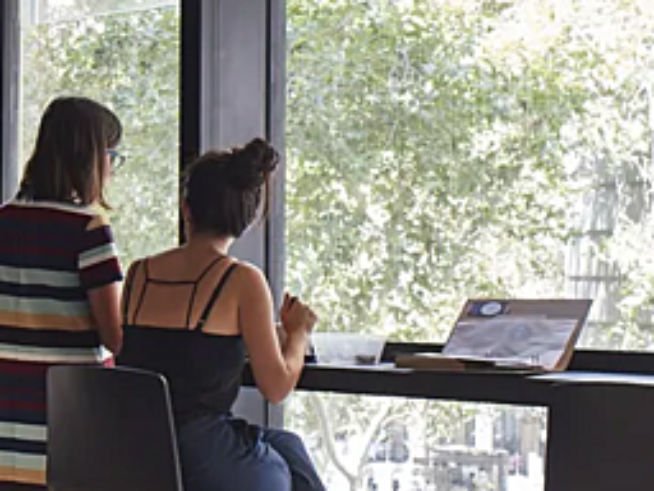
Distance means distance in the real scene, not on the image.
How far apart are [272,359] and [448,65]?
938 mm

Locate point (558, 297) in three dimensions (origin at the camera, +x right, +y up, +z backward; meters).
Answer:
(0.51, -0.12, -4.04)

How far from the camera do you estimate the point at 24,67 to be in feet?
18.2

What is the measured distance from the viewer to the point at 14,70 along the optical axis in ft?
18.3

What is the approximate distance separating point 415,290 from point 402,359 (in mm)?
569

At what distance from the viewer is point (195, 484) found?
377cm

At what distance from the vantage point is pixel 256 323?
3780 millimetres

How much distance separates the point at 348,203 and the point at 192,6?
25.8 inches

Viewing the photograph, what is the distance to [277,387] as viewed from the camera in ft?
12.4

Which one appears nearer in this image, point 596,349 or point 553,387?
point 553,387

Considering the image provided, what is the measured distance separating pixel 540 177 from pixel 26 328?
4.02 feet

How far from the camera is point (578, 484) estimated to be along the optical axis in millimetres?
3221

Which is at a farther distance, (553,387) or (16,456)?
(16,456)

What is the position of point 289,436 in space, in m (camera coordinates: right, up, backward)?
(-0.08, -0.43, -4.03)

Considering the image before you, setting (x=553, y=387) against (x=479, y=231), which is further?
(x=479, y=231)

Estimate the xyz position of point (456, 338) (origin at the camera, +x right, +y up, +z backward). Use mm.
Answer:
(279, -203, -3927)

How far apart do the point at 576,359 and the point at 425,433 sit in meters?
0.52

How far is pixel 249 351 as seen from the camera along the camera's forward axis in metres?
3.81

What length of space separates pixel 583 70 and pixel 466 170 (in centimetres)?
37

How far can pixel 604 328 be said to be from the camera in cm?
402

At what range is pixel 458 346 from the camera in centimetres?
389
